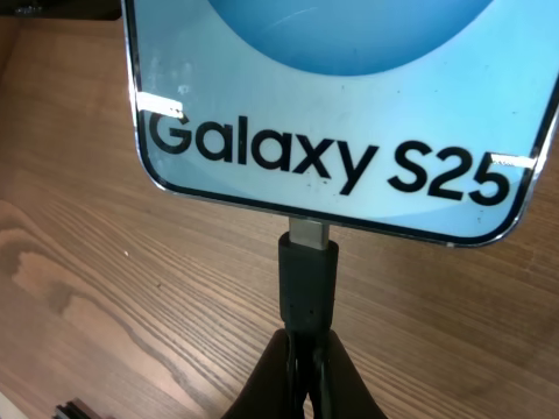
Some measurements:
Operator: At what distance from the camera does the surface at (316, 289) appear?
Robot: 8.3 cm.
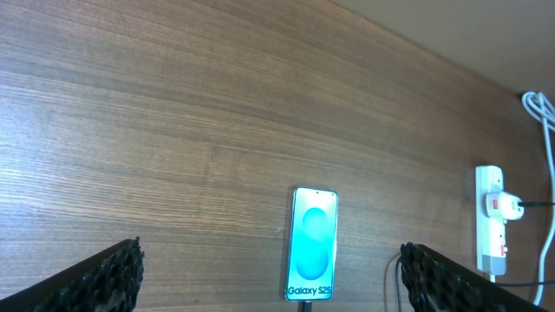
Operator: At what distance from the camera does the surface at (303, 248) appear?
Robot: 37.1 cm.
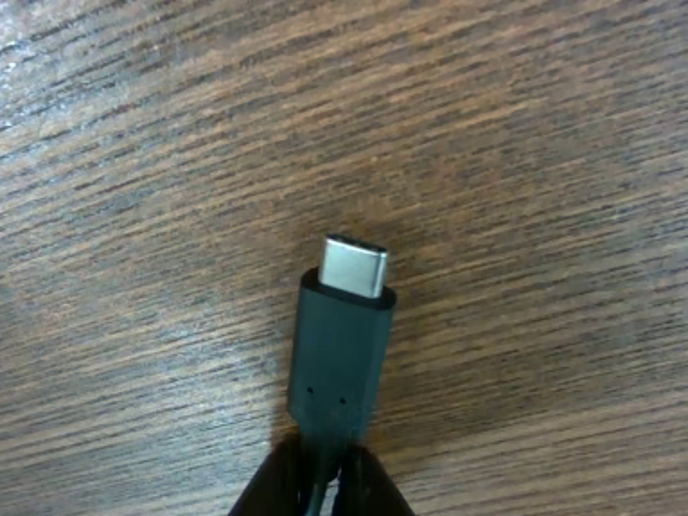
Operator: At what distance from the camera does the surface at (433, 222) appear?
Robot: 7.5 cm.
